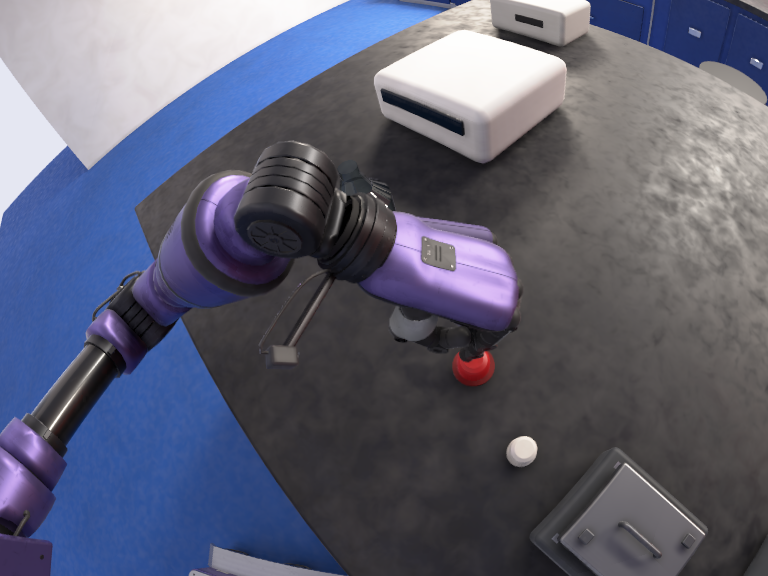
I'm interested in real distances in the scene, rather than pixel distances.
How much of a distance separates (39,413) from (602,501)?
30.00 inches

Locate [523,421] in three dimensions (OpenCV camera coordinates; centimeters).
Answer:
(21.1, 20.2, 54.6)

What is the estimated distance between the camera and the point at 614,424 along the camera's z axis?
505 mm

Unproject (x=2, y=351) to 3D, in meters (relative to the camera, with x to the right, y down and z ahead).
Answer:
(-3.508, 0.584, 2.357)

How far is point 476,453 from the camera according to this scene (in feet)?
1.76

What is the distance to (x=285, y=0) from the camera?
393.2cm

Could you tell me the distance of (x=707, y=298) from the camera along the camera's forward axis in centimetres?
55.9

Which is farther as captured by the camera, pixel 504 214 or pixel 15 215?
pixel 15 215

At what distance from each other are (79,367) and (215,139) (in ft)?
9.97

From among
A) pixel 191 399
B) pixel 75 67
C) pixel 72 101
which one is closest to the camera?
pixel 191 399

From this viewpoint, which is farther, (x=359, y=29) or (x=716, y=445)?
(x=359, y=29)

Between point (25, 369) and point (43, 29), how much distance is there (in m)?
3.35

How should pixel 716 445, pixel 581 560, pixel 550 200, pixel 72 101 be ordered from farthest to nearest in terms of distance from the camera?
pixel 72 101
pixel 550 200
pixel 716 445
pixel 581 560

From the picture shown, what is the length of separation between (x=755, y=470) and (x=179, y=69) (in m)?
5.30

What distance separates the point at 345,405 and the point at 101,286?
104.77 inches

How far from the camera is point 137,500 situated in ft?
4.85

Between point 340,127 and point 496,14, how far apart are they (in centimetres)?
79.1

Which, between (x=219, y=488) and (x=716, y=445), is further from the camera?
(x=219, y=488)

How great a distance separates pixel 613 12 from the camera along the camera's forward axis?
88.59 inches

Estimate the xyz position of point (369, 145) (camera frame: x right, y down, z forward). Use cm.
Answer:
(-3.7, -36.6, 96.3)

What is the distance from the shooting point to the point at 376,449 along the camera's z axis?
0.57 metres

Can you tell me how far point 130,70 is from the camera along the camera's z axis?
10.768 ft

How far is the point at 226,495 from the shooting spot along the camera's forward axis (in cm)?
143.9
